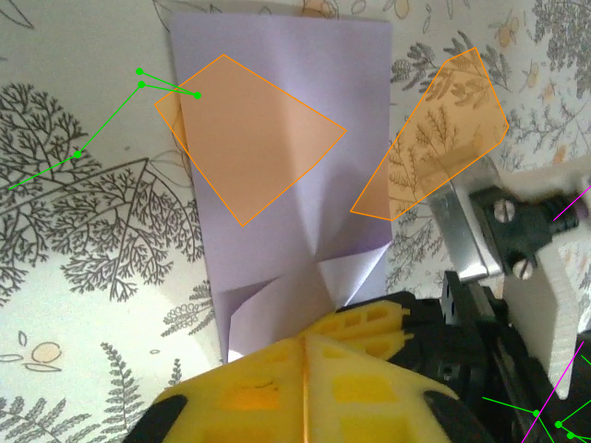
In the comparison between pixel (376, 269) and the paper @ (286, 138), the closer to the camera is the paper @ (286, 138).
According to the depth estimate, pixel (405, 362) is 12.4 cm from the camera.
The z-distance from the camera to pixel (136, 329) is 12.6 cm.
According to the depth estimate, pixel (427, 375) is 12.2 cm from the camera.
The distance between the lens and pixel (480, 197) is 10.6 cm.
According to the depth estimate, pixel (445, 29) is 17.5 cm from the camera.
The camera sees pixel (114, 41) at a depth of 10.0 cm.
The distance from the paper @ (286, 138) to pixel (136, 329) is 8.9 cm.
